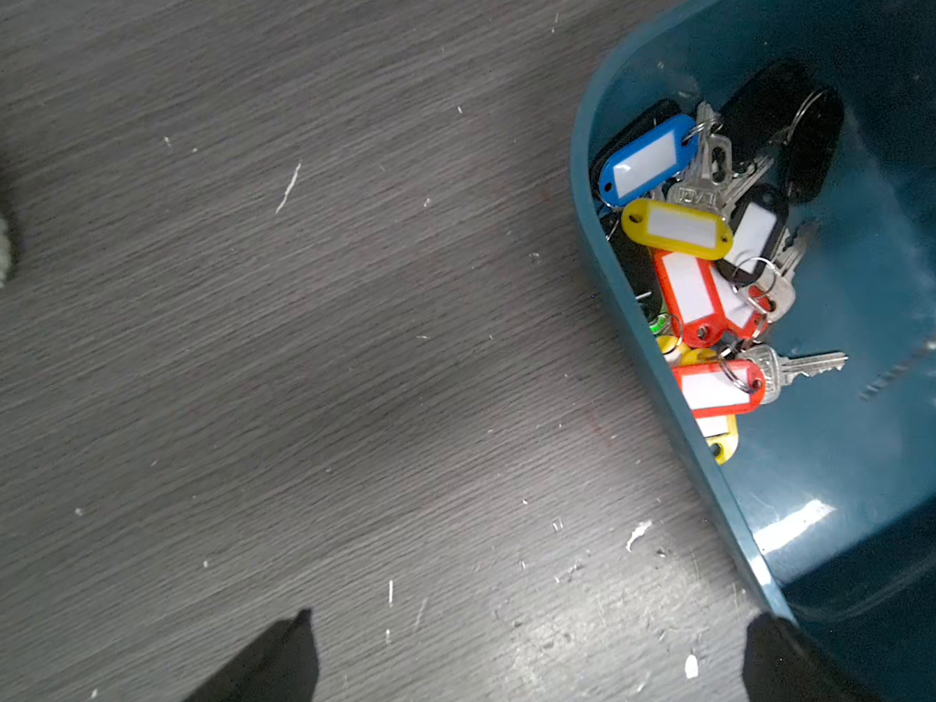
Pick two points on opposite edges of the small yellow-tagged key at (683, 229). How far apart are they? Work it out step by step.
Actual span ≈ 4.8 cm
Edges: (621, 216), (732, 240)
Span in the image = √((732 − 621)² + (240 − 216)²) = 114 px
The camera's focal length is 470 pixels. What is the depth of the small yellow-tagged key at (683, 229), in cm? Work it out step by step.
Depth = focal length × actual span / span in the image = 470 × 4.8 / 114 = 19.8 cm
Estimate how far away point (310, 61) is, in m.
0.211
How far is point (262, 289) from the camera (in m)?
0.208
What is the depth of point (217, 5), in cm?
21.0
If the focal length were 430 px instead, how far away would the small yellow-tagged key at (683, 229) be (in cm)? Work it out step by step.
Depth = focal length × actual span / span in the image = 430 × 4.8 / 114 = 18.1 cm
